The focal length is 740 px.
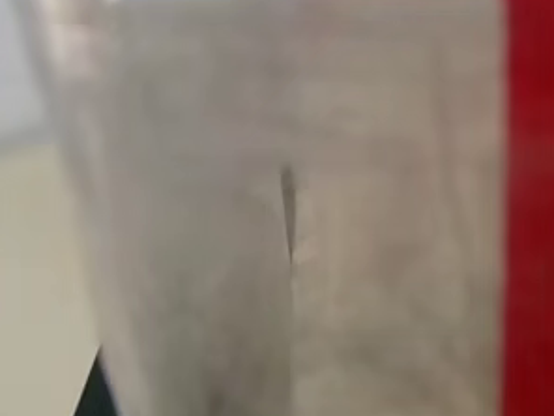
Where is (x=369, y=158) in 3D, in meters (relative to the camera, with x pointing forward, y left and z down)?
(0.189, -0.024, -0.013)

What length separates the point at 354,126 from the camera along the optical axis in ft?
0.630

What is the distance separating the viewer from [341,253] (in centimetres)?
18.1

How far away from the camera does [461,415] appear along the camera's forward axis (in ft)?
0.377

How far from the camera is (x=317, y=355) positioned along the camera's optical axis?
16.1 centimetres

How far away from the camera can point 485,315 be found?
0.165 meters

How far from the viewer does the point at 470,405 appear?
133mm

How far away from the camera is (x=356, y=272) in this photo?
6.97 inches

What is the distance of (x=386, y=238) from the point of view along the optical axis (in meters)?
0.179

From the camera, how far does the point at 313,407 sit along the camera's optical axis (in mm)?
120
